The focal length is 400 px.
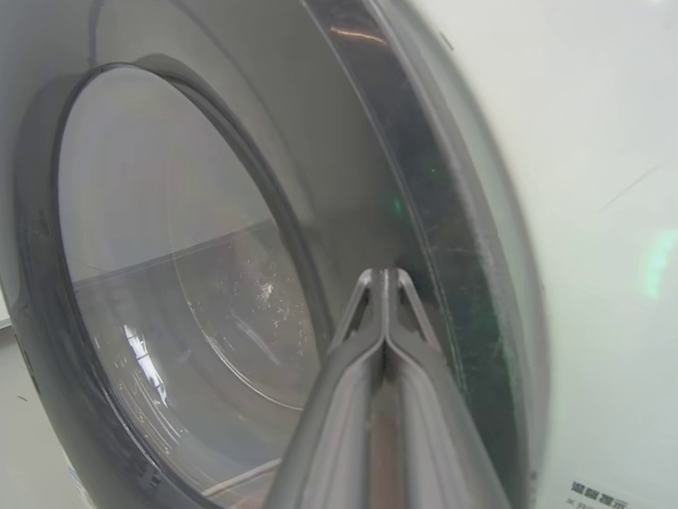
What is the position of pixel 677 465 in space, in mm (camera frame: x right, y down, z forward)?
(110, 68, 113)

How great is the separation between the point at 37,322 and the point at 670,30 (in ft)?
1.372

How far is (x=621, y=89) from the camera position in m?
0.104

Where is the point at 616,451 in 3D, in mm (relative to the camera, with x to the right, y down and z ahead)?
(95, 68, 123)

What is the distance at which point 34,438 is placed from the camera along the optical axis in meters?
0.725

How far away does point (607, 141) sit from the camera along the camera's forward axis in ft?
0.356

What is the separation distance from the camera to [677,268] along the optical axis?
4.10 inches

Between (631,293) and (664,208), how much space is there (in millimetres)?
27

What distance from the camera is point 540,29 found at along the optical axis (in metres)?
0.112

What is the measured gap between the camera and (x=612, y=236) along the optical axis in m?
0.113

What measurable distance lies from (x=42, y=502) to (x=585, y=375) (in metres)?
0.796

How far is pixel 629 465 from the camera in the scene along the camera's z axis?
0.121m

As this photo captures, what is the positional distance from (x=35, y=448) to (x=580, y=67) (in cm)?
94.1

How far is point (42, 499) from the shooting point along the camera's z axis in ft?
1.971

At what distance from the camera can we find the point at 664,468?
0.115 m

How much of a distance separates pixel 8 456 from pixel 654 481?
3.047ft

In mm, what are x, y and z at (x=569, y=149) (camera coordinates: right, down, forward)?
(69, -32, 115)
